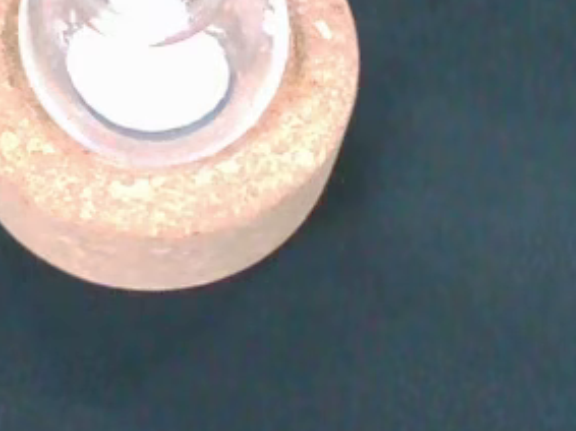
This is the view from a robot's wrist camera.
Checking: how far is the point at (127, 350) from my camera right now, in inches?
9.5 inches, roughly.

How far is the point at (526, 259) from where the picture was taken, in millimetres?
Roughly 258 millimetres.

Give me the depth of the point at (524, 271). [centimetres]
The depth is 25.7 centimetres.

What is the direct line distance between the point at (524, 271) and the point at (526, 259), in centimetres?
Looks like 0.3 centimetres.

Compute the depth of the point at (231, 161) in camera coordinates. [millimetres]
It's about 229 millimetres away.

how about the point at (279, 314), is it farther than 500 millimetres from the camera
no

